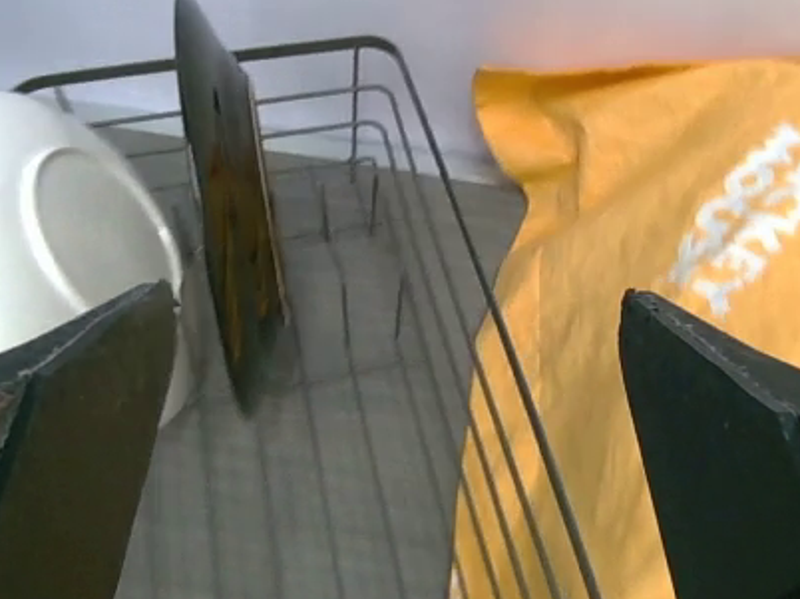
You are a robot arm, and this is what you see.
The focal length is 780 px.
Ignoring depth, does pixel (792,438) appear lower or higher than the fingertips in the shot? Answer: lower
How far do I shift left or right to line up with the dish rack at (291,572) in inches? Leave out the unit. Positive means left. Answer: +2.3
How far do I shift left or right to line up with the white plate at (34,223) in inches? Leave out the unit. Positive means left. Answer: +6.7
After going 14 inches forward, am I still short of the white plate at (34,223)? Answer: no
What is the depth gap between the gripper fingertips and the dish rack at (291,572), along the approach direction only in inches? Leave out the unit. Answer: 1.5
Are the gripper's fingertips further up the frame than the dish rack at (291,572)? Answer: yes
